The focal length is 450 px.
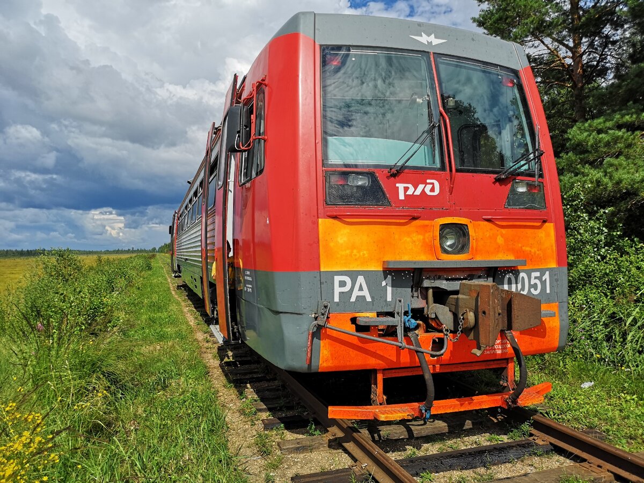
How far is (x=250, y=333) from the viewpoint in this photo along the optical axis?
13.2 ft

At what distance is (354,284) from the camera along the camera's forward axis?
3230mm

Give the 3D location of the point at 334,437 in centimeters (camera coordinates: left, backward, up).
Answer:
(-9, -354, -154)

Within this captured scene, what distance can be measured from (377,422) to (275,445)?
87 cm

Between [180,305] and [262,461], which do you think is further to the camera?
[180,305]

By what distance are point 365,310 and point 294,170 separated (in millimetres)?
1137

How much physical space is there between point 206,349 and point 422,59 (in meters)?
5.57

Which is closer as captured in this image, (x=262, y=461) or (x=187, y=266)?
(x=262, y=461)

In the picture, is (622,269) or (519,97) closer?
(519,97)

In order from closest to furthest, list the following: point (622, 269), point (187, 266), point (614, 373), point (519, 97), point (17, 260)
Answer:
1. point (519, 97)
2. point (614, 373)
3. point (622, 269)
4. point (187, 266)
5. point (17, 260)

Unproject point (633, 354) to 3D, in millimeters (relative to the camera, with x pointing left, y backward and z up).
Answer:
(-3534, -5113, -1282)

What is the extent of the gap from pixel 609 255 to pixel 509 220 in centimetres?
399

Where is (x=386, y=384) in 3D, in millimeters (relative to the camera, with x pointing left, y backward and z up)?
(-691, -4816, -1528)

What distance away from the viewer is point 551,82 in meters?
9.23

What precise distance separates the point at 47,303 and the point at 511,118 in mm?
7646

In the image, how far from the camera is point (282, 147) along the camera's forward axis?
3404 mm

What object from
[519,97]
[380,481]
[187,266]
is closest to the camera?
[380,481]

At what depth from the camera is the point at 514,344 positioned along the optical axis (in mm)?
3250

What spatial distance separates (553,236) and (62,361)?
4773 millimetres

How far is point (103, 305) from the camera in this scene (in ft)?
25.8

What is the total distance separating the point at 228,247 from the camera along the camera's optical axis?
15.5ft

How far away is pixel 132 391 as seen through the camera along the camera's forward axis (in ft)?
15.6

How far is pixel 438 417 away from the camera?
395 centimetres
